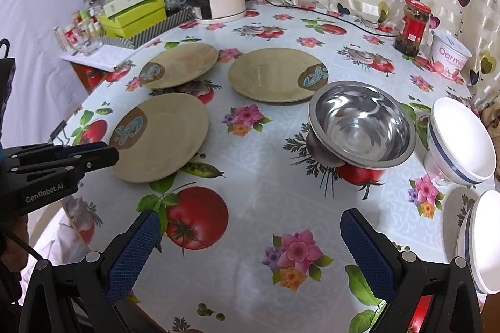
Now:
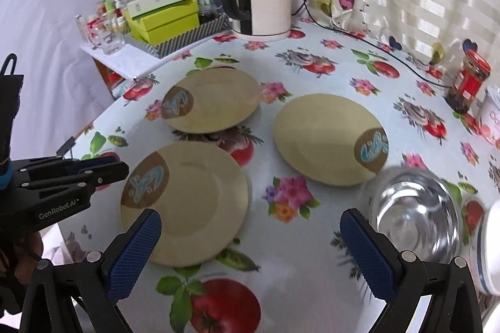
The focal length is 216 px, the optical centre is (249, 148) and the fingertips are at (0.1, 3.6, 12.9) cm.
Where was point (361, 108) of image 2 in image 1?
[303, 53]
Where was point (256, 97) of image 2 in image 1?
[214, 57]
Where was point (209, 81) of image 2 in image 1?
[176, 53]
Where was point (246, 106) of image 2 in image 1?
[206, 64]
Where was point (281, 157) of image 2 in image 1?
[236, 92]
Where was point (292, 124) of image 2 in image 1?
[245, 69]
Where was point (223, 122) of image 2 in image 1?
[188, 77]
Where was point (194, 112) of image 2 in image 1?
[165, 76]
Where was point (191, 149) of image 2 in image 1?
[164, 99]
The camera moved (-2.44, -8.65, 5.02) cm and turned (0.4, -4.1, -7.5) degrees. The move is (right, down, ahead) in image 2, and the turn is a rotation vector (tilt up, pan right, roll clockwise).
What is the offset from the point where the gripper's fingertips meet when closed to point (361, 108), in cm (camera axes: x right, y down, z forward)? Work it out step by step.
Match in image 1: (303, 53)
Lens distortion: too large to triangulate
Estimated depth: about 27.3 cm
Right of the camera: about 16.0 cm
Down from the camera: about -5.6 cm
From the fingertips = (right, down, depth) - fingertips = (16.0, -5.6, 27.3) - (0.1, 3.6, 12.9) = (15.9, -9.2, 14.4) cm
Between the fingers? no
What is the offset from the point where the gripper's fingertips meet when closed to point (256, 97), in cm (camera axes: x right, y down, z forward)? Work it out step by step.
Match in image 1: (214, 57)
Lens distortion: too large to triangulate
Estimated depth: about 29.8 cm
Right of the camera: about 1.0 cm
Down from the camera: about -7.2 cm
From the fingertips = (right, down, depth) - fingertips = (1.0, -7.2, 29.8) - (0.1, 3.6, 12.9) = (0.9, -10.8, 16.9) cm
Between the fingers? no
